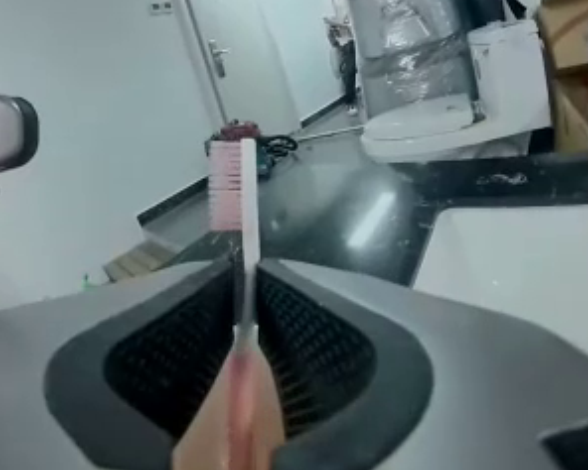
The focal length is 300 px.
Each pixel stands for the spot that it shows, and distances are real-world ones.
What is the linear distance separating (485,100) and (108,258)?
2281 millimetres

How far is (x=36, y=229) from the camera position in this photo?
1479mm

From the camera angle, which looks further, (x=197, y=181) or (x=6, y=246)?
(x=197, y=181)

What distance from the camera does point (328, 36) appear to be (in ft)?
10.095

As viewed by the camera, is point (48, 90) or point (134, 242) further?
point (134, 242)

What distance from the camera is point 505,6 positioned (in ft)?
3.080

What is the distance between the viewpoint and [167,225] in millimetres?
2039

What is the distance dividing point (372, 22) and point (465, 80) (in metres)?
0.508

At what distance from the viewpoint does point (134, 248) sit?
2.019 m

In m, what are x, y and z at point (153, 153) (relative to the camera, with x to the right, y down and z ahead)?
(-1.008, -0.543, 1.965)

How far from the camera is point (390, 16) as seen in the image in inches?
43.96

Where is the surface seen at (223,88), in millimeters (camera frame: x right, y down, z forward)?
(-590, -1231, 2292)

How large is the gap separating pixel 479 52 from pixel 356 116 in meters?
2.756

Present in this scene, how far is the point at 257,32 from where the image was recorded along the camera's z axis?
2.453 meters

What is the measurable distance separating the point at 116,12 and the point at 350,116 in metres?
2.845

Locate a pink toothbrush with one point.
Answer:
(231, 215)

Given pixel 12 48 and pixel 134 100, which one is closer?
pixel 12 48

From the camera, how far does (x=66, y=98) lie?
4.561ft
